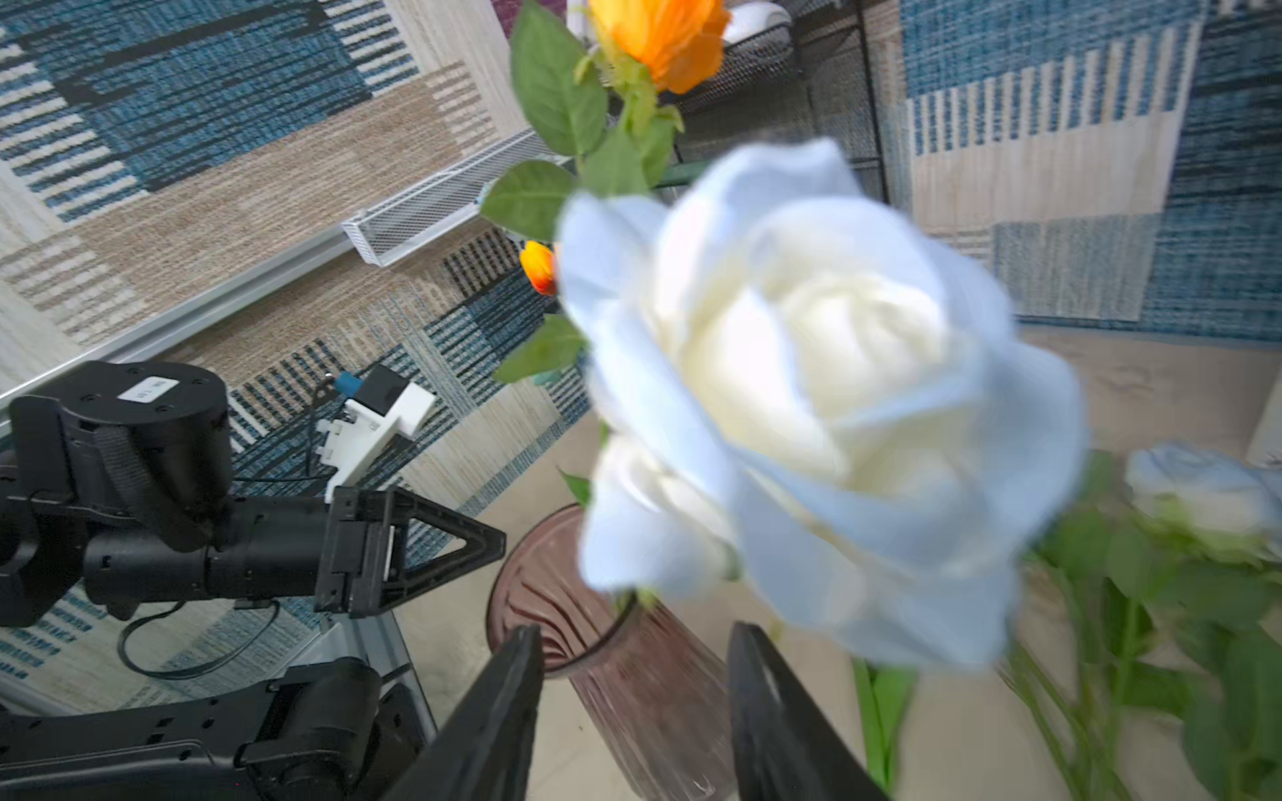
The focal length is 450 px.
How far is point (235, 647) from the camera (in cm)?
59.1
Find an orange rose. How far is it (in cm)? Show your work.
Location: (659, 35)
Edges: (601, 47), (723, 47)
Apparent size = 723 − 601 = 122 px
True size ≈ 5.6 cm
Depth = focal length × true size / apparent size = 450 × 5.6 / 122 = 20.7 cm
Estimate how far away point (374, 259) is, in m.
0.527
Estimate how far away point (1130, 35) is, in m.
0.383
